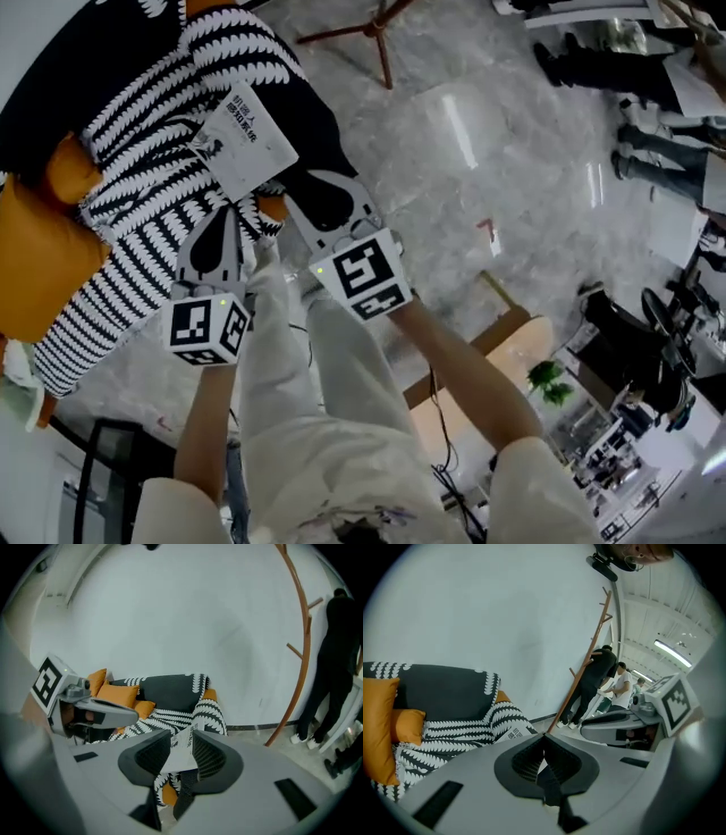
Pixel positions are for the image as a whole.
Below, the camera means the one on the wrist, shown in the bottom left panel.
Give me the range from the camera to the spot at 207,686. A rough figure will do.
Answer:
approximately 63cm
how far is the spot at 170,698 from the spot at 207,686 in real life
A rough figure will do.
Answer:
approximately 29cm
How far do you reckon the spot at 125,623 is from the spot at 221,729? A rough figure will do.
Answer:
approximately 102cm
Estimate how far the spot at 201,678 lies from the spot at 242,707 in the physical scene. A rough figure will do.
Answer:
approximately 45cm
